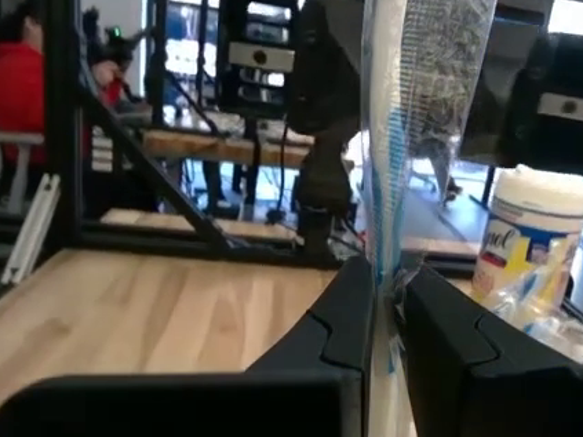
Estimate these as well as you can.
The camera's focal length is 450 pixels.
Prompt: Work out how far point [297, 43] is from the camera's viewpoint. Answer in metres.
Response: 0.195 m

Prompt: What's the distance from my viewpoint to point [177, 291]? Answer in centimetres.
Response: 58.8 cm

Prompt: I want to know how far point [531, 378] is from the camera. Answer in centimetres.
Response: 4.4 cm

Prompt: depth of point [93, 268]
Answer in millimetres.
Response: 629 mm

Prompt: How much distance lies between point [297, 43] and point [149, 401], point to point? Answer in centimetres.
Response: 18.4 cm

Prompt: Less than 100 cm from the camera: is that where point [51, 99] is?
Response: Yep

